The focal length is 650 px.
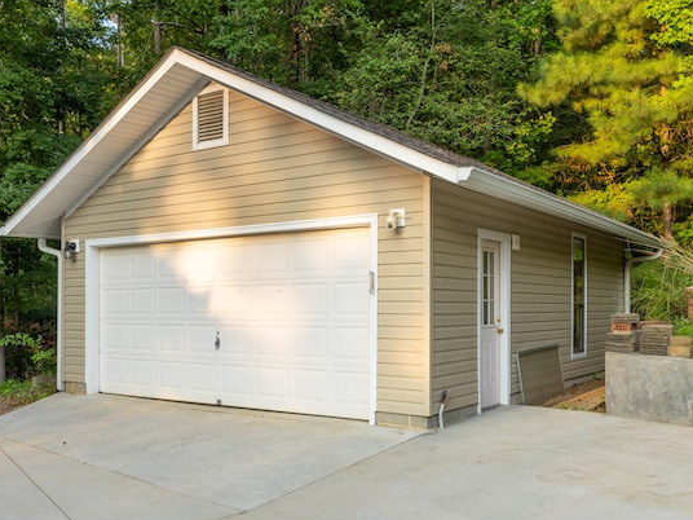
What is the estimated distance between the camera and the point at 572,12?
13273 millimetres

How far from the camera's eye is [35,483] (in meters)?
5.05

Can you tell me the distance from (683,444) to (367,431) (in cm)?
276

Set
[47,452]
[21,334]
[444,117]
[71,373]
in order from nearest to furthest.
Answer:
[47,452], [71,373], [21,334], [444,117]

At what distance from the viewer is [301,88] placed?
16.1 metres

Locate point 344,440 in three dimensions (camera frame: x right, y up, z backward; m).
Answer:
(-0.02, -1.65, -5.95)

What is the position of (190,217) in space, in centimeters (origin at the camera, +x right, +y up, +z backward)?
(-195, 53, -806)

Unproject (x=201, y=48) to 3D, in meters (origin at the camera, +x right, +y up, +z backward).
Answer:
(-3.96, 5.75, -17.59)

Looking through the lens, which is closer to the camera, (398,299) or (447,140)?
(398,299)

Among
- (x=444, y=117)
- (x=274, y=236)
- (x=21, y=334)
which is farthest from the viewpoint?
(x=444, y=117)

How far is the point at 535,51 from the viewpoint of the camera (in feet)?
54.1

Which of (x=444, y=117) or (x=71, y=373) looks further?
(x=444, y=117)

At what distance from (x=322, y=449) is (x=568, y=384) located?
4858 mm

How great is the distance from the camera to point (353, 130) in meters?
6.33

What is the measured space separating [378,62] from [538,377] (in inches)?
323

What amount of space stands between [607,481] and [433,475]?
122 centimetres

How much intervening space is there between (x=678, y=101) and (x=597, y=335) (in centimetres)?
454

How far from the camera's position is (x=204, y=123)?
794cm

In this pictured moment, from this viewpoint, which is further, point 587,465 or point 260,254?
point 260,254

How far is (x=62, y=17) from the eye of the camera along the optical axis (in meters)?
17.3

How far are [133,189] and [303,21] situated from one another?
8.10m

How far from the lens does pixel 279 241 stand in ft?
24.2

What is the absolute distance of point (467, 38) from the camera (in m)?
15.4
